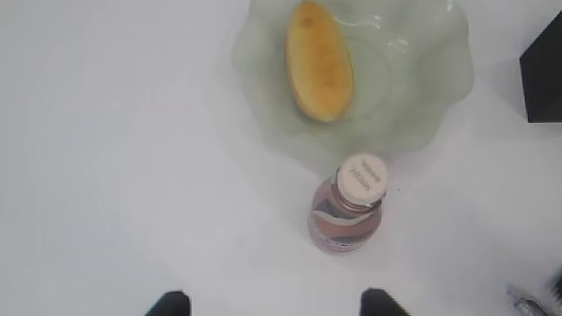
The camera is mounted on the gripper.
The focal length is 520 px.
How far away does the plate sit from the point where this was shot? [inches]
approximately 19.5 inches
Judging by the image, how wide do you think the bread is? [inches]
approximately 2.3 inches
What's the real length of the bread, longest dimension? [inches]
approximately 4.6 inches
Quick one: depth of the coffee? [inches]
approximately 13.8 inches
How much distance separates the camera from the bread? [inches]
approximately 18.4 inches
